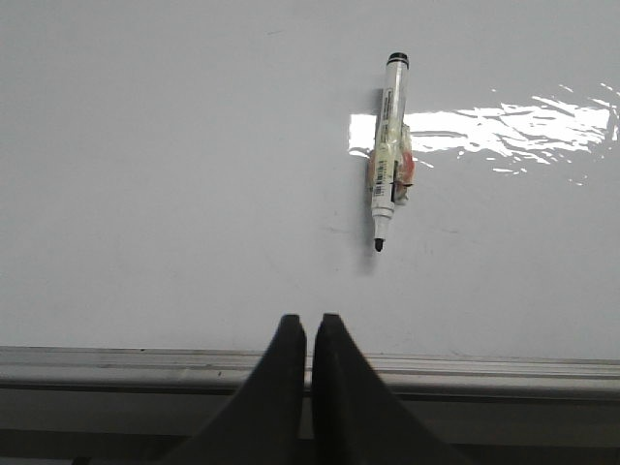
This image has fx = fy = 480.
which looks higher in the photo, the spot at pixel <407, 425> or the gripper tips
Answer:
The gripper tips are higher in the photo.
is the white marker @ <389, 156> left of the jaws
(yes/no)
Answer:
no
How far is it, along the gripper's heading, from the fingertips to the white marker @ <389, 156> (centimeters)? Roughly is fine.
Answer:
I'd say 19 cm.
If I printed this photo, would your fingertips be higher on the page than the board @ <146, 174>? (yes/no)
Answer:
No.
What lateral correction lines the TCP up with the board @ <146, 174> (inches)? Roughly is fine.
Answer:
Best guess: 4 in to the left.
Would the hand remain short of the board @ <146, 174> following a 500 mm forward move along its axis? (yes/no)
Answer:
no
